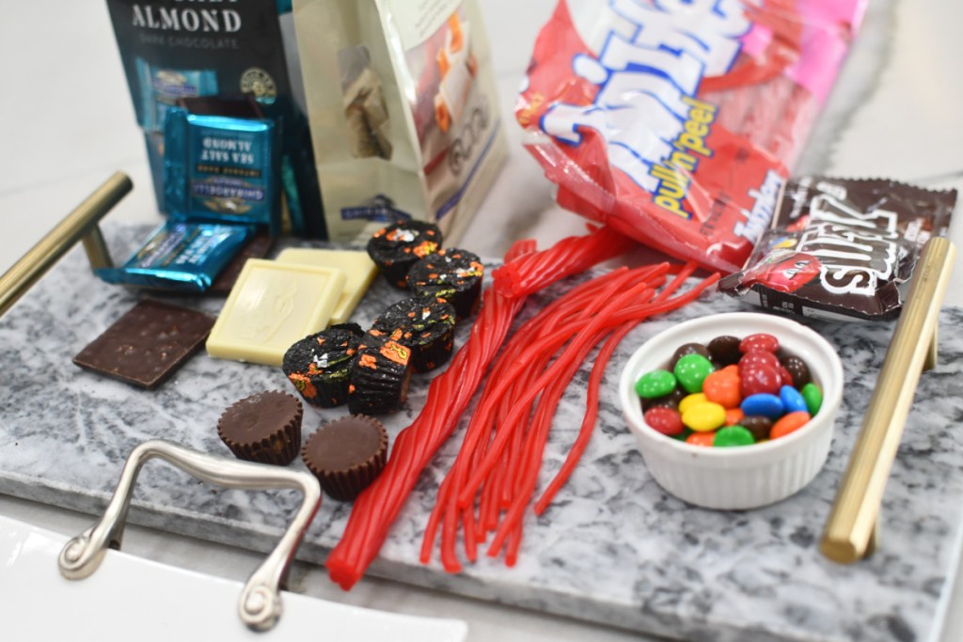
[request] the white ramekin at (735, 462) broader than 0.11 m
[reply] Nope
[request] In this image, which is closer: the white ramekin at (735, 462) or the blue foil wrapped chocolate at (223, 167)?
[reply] the white ramekin
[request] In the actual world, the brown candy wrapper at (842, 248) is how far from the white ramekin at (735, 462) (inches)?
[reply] It's about 6 in.
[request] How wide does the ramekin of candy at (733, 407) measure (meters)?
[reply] roughly 0.08 m
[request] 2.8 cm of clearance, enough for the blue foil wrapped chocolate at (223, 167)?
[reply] Nope
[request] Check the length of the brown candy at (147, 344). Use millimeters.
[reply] close to 61 mm
